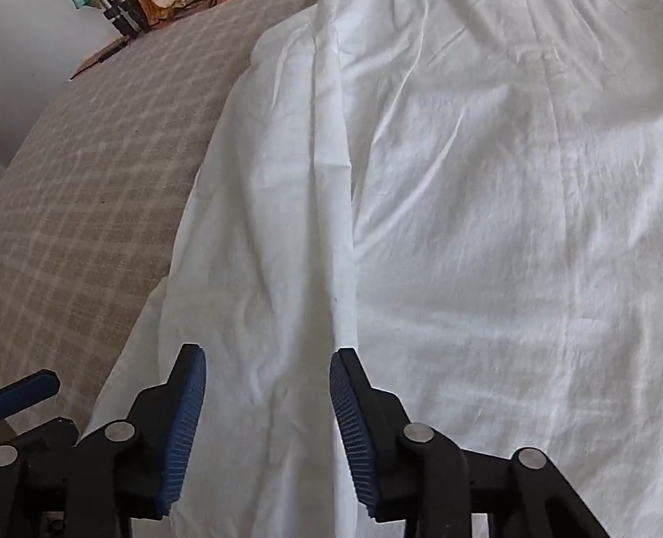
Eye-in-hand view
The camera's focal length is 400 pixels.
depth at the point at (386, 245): 19 centimeters
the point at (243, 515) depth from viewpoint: 16 centimeters
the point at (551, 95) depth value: 19 centimeters
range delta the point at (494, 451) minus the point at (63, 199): -23 centimeters
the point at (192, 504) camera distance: 17 centimeters
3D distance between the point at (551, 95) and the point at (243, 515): 27 centimeters
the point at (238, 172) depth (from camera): 22 centimeters
